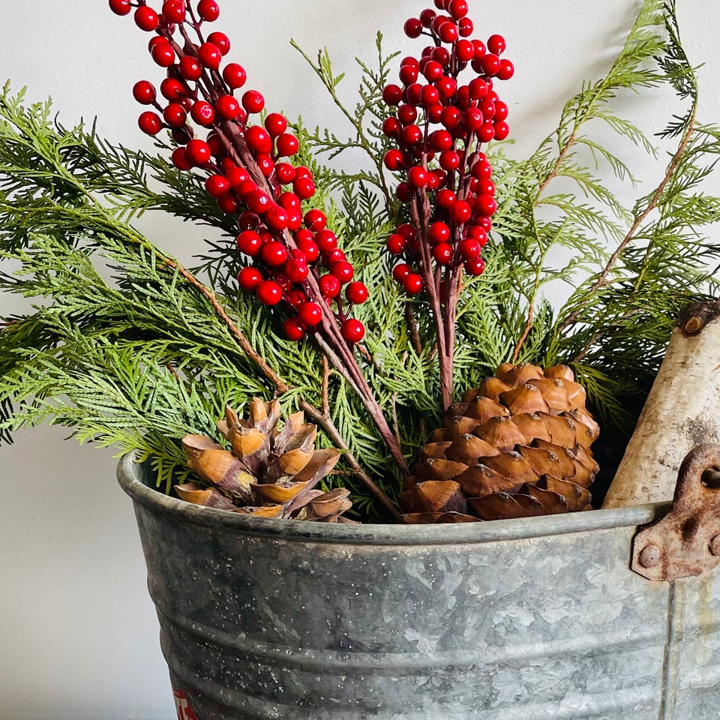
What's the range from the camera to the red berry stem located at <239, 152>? I'd estimate 851 millimeters.
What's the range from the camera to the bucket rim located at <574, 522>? I'd estimate 751 millimeters.
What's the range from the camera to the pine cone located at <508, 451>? I'd estimate 845 millimeters.
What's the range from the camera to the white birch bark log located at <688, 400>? I'd estimate 872 millimeters.
